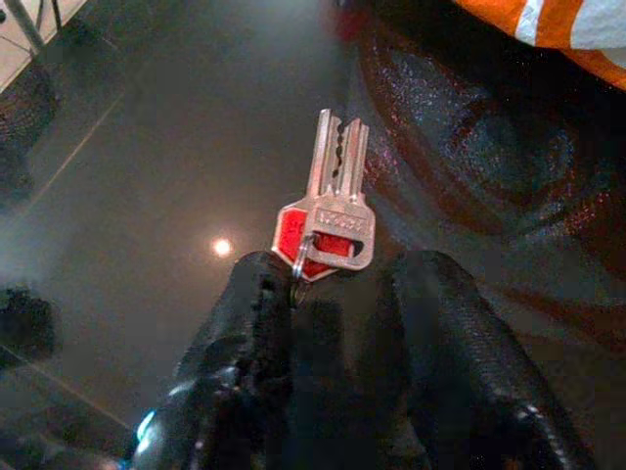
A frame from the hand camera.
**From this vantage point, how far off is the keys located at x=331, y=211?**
That's 4.5 in.

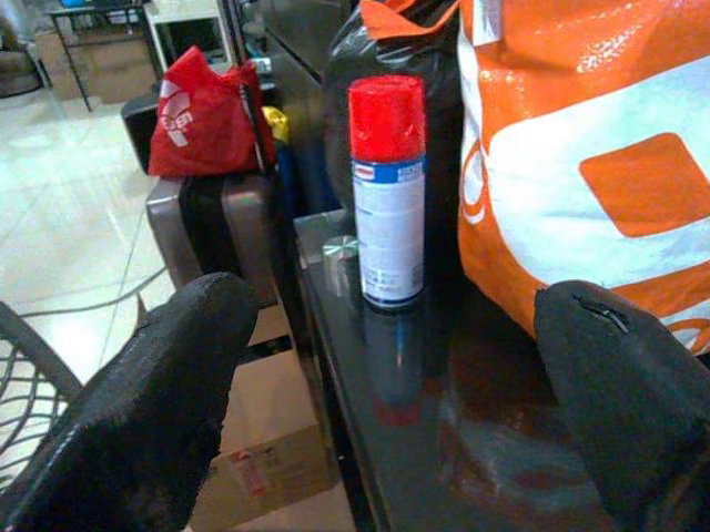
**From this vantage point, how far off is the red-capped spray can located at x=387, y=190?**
That's 13.9 in.

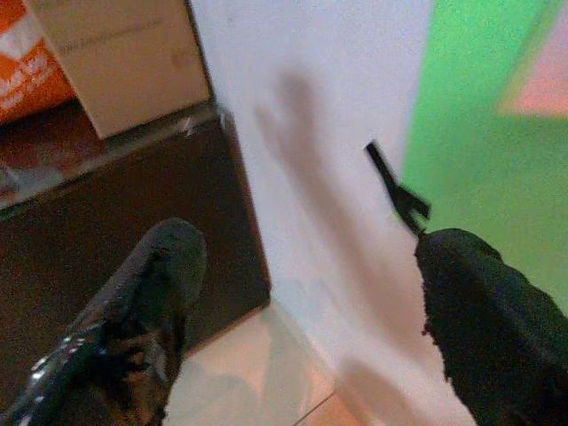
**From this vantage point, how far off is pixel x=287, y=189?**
That's 21.0 in.

